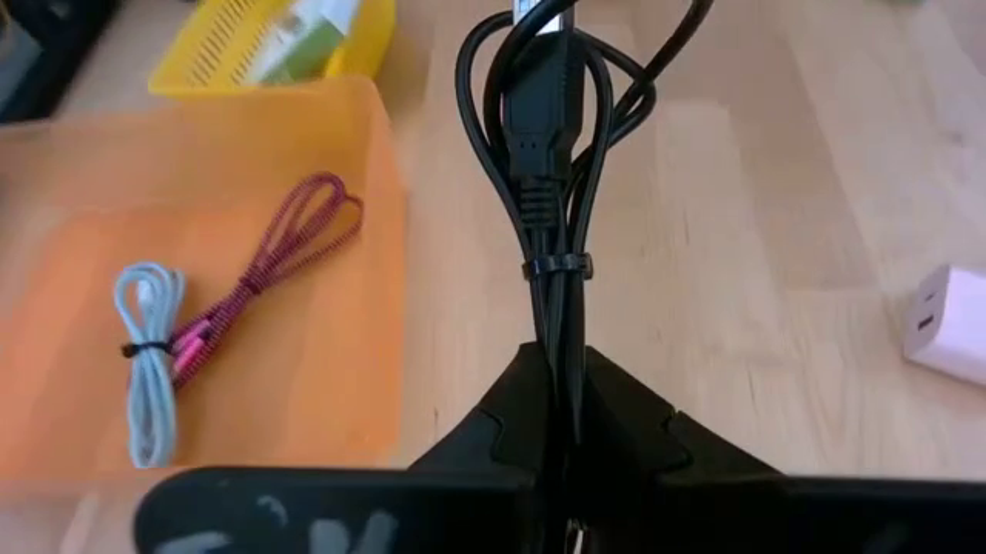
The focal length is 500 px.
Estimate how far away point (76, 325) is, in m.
0.27
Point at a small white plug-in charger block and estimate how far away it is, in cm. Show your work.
Location: (946, 316)
Edge pixels: (945, 266), (945, 371)
Apparent size = 371 - 266 = 105 px
True size ≈ 4.5 cm
Depth = focal length × true size / apparent size = 500 × 4.5 / 105 = 21.4 cm
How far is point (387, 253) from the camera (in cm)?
24.3
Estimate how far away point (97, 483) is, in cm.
22.8
